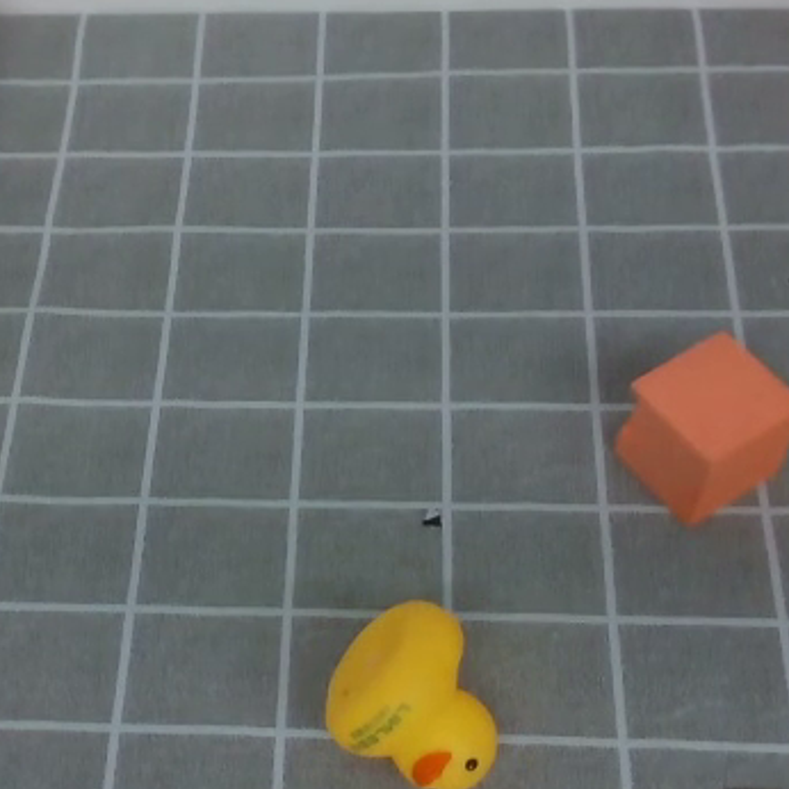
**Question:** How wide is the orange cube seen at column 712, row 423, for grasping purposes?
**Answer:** 51 mm

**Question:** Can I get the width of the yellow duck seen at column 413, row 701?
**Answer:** 48 mm

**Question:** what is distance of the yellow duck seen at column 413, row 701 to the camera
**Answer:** 367 mm

